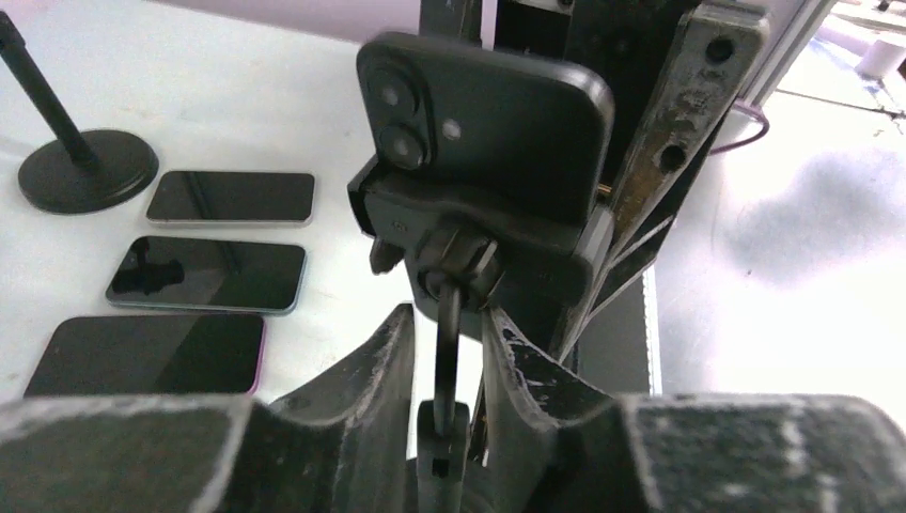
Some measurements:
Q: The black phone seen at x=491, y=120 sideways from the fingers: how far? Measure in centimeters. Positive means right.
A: 1.2
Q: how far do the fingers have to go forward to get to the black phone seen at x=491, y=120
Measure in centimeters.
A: 2.1
